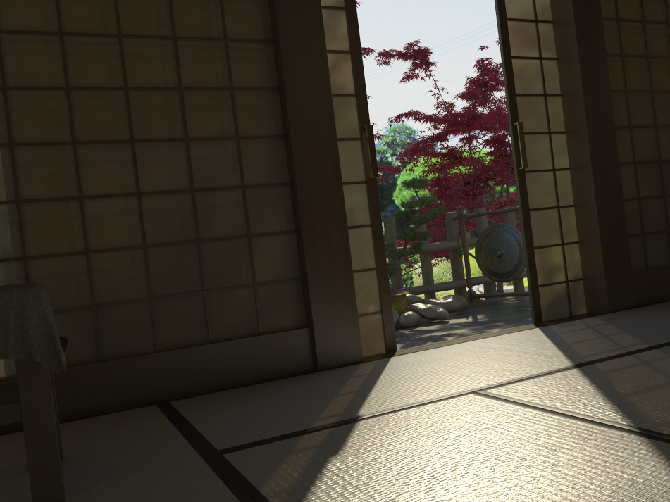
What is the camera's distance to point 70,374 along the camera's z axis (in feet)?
9.03

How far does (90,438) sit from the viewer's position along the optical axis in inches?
91.6

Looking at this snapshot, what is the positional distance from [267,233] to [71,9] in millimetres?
1370

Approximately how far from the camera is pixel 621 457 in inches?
59.2

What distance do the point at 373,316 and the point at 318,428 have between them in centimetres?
150

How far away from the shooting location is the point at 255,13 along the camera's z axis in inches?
128

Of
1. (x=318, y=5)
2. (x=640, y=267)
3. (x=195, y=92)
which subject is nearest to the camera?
(x=195, y=92)

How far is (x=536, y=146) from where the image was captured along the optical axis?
4111 millimetres

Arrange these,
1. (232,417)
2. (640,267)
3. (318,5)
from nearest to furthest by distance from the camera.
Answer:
(232,417), (318,5), (640,267)

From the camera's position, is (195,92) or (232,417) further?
(195,92)

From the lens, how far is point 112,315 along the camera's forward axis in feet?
9.47

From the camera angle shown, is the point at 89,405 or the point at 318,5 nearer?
the point at 89,405

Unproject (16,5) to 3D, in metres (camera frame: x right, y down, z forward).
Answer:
(-1.41, -1.09, 2.80)

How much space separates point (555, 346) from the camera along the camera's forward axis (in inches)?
120

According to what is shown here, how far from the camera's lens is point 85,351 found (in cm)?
283

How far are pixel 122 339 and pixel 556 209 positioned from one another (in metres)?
2.84

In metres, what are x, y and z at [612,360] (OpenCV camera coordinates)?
(1.16, 0.46, 2.60)

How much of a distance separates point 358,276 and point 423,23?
27.3 feet

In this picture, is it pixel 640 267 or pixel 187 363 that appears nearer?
pixel 187 363

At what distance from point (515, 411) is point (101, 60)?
2.37m

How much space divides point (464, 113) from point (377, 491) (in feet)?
22.9

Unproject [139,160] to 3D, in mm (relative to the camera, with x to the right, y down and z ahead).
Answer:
(-927, -430, 2974)

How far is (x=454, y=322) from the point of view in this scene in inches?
208
